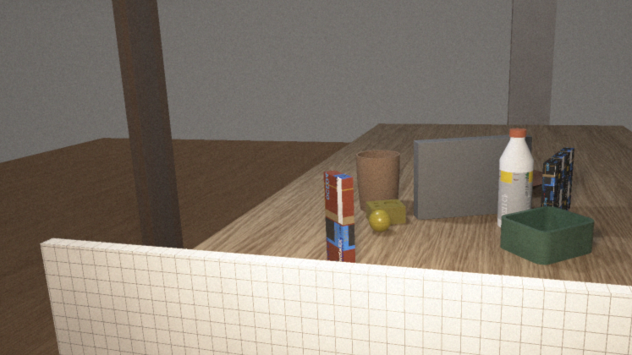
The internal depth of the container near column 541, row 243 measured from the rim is 4.7 centimetres.
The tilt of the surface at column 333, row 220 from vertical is 0 degrees.
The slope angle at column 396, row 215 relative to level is 90 degrees.
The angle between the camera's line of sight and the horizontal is 14 degrees.
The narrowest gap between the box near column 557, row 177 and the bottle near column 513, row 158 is 1.8 centimetres.
